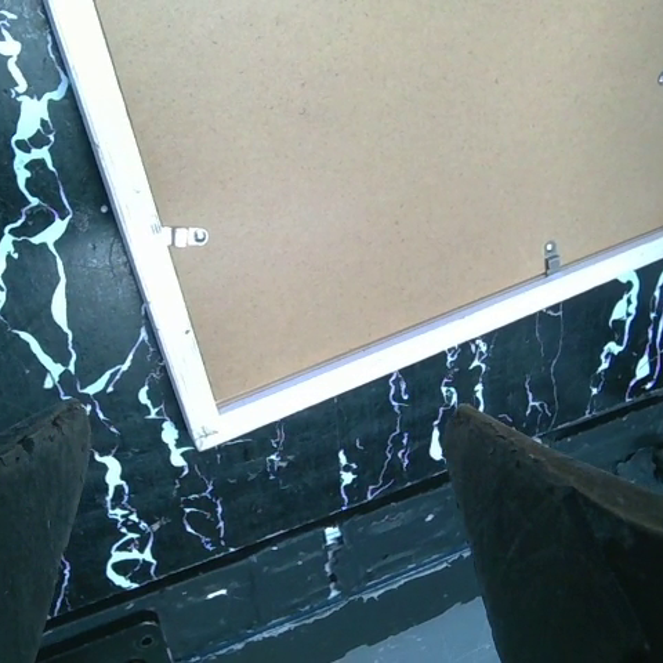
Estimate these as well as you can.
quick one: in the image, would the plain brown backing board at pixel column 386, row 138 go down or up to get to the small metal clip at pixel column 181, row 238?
Down.

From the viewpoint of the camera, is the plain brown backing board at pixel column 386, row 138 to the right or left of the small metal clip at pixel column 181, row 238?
Right.

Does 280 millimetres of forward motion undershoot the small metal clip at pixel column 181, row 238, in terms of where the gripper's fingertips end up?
No.

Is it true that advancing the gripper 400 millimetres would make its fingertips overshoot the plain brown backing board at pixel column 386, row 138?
Yes.

